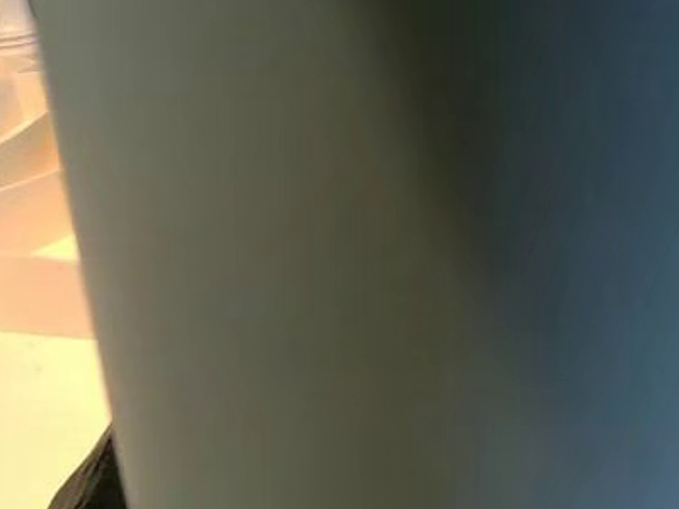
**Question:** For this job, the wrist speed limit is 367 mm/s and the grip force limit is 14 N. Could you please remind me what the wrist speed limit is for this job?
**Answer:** The wrist speed limit for this job is 367 mm/s.

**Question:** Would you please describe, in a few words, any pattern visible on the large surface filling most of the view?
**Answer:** Blurred, with no clear pattern

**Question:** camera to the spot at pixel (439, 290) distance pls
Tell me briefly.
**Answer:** Somewhere near 50 millimeters.

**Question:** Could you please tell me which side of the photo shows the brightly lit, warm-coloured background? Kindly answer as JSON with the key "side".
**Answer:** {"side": "left"}

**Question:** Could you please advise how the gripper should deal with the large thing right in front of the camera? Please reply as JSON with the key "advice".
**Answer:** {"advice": "Back away slowly to get a clearer view before trying to touch or grasp it."}

